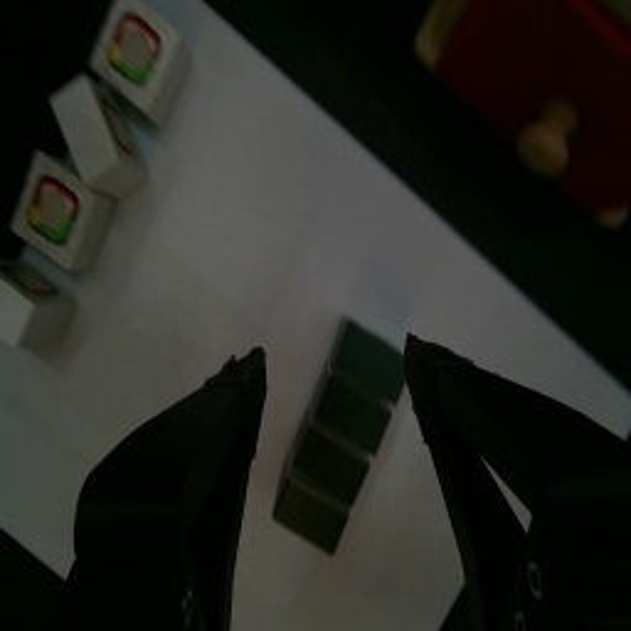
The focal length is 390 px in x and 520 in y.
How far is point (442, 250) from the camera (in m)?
0.242
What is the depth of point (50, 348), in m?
0.249
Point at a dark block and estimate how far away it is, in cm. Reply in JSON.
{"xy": [321, 521], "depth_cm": 21.3}
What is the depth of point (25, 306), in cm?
21.0
